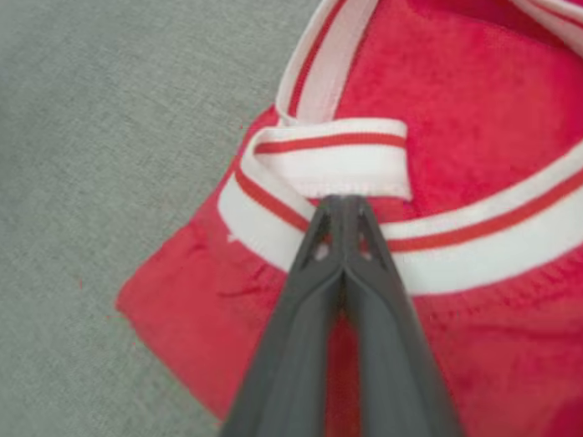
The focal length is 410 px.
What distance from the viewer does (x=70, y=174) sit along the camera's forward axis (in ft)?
0.618

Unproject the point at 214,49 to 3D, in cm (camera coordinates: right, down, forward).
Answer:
(-3.5, -7.8, 18.7)

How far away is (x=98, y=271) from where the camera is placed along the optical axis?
0.540ft

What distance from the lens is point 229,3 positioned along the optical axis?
198 millimetres

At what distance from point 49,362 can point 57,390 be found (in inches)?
0.43

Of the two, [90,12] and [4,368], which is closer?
[4,368]

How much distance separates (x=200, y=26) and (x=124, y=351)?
0.478 feet

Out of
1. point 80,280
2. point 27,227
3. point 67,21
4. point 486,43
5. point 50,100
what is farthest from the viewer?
point 67,21

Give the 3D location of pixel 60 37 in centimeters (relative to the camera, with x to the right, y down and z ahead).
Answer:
(-12.6, -9.9, 23.1)

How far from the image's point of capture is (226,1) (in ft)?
0.654

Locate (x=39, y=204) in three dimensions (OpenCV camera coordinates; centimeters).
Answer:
(-10.7, -0.7, 18.9)

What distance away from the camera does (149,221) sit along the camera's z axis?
0.164 metres

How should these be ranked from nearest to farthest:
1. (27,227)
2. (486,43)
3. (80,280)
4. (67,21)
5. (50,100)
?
(486,43) → (80,280) → (27,227) → (50,100) → (67,21)

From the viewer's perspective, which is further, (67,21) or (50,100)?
(67,21)

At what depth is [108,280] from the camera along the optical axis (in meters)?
0.161

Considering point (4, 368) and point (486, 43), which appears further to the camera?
point (4, 368)

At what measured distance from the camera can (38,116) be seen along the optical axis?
21.1 centimetres

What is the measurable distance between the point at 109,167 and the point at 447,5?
14.8 cm

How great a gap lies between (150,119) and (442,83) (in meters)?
0.124

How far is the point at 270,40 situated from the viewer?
179 mm

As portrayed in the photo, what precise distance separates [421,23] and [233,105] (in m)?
0.081

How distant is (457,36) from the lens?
0.418 feet
